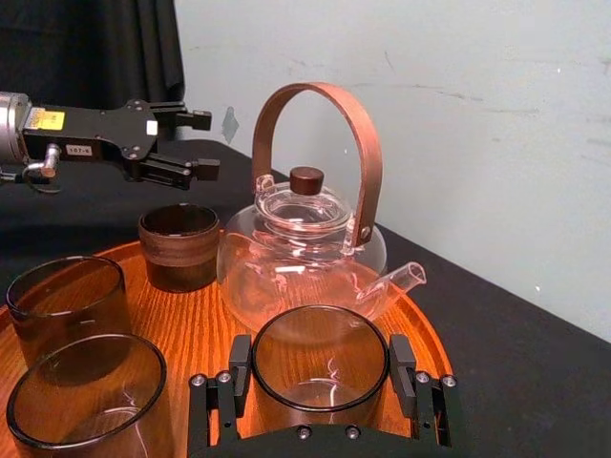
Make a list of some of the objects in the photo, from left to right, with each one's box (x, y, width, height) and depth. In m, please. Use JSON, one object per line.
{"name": "round wooden tray", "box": [0, 241, 452, 217], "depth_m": 0.297}
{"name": "black curtain", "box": [0, 0, 184, 109], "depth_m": 0.901}
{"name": "clear glass teapot", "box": [217, 83, 209, 248], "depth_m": 0.275}

